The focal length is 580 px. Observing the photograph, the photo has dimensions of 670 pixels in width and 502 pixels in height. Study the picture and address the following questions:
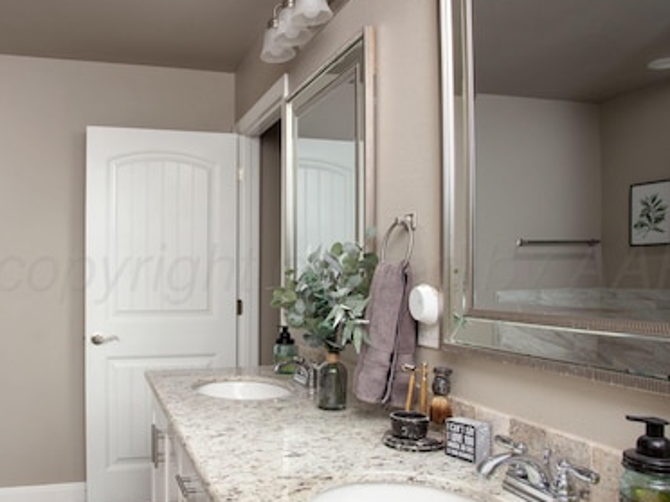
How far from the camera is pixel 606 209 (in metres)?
1.00

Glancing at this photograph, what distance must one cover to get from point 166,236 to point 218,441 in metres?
1.92

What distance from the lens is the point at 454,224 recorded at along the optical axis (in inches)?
52.5

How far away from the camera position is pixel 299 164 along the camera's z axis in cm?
228

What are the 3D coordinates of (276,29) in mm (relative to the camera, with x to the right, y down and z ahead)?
(-193, -700, 1857)

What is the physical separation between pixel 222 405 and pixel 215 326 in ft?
4.81

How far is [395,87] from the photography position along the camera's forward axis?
5.25ft

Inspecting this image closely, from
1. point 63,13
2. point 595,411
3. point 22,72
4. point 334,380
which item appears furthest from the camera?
point 22,72

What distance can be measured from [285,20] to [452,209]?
2.84 ft

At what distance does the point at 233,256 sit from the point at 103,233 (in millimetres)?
692

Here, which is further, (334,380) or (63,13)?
(63,13)

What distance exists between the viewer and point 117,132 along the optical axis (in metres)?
2.85

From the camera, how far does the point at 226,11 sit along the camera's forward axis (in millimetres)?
2547

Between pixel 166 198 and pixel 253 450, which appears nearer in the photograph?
pixel 253 450

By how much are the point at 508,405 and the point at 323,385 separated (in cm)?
57

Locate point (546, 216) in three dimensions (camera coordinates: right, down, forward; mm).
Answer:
(370, -59, 1121)

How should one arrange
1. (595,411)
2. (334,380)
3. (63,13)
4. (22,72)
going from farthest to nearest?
(22,72)
(63,13)
(334,380)
(595,411)

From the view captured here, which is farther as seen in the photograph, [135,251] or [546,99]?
[135,251]

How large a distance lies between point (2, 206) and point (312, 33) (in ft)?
6.34

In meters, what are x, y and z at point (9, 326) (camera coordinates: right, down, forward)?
(-1.70, 0.40, 2.80)

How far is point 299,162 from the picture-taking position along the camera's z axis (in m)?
2.28

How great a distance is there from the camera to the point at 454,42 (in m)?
1.34

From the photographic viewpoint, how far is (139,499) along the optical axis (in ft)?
9.39
